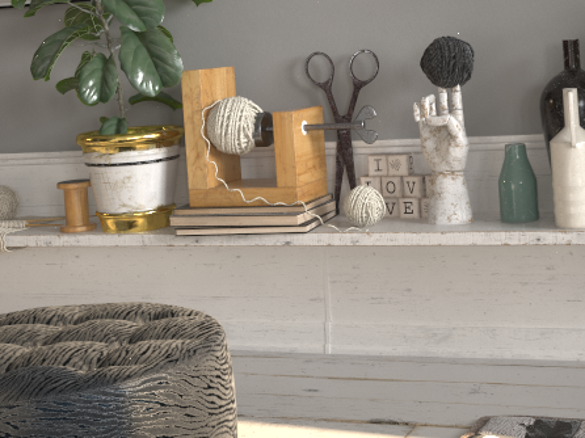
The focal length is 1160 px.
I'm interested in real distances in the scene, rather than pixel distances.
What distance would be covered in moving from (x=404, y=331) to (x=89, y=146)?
1.00m

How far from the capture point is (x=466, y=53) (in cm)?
290

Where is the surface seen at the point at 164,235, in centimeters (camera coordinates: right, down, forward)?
(-34, 4, 321)

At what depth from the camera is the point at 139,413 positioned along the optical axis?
2059 mm

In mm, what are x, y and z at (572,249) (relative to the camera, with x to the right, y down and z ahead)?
(737, 83, 3056)

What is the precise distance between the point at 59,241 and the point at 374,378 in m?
0.96

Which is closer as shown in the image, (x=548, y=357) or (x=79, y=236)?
(x=548, y=357)

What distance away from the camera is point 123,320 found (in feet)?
8.00

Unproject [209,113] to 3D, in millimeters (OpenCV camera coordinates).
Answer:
(-226, -287, 3178)

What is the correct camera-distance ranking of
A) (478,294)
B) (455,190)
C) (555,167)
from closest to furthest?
1. (555,167)
2. (455,190)
3. (478,294)

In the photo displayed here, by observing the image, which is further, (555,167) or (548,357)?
(548,357)

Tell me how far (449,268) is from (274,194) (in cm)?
53

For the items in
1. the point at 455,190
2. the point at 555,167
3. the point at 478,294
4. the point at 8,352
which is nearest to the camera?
the point at 8,352

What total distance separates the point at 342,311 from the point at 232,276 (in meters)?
0.35

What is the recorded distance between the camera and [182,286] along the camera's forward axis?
356cm

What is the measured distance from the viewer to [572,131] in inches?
106

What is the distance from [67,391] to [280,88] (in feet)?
4.94

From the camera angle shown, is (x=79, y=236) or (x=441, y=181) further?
(x=79, y=236)

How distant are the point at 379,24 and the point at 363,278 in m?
0.72

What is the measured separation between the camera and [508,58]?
9.97 feet

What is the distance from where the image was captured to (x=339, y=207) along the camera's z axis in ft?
10.8

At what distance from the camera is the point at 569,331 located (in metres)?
3.09

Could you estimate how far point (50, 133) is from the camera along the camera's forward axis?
12.1ft
